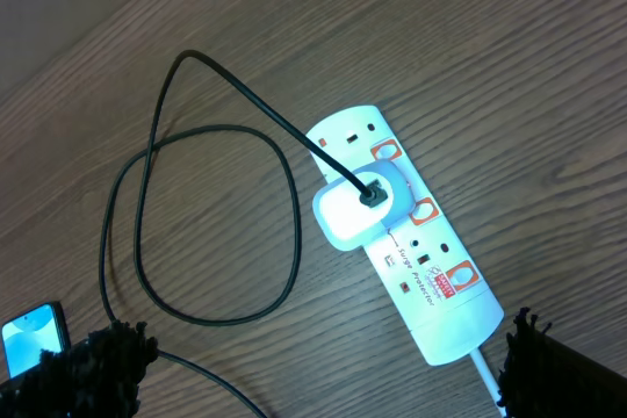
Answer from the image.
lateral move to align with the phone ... left 30.5 centimetres
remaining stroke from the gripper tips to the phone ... 22.2 centimetres
